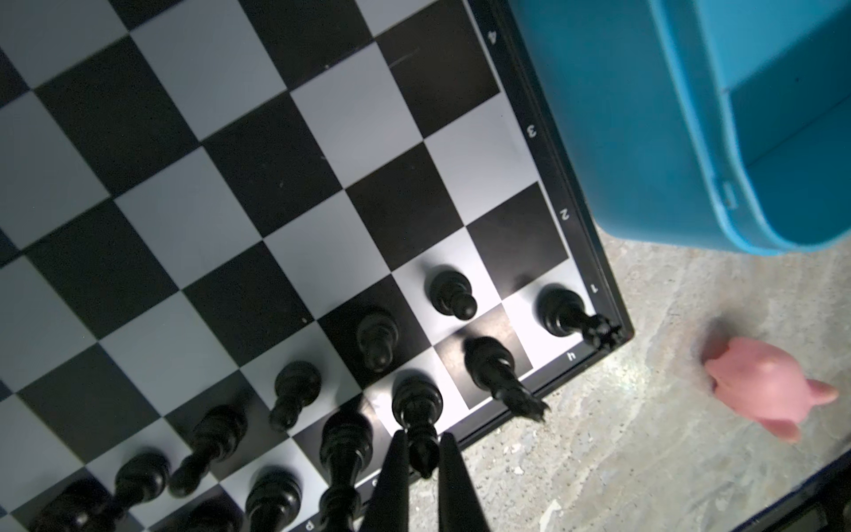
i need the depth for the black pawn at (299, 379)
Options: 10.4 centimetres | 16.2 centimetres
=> 10.4 centimetres
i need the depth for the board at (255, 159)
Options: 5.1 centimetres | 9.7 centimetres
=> 9.7 centimetres
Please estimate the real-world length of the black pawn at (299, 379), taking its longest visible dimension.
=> 2.3 centimetres
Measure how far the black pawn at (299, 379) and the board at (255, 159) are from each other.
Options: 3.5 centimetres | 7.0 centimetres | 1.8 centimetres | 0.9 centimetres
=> 7.0 centimetres
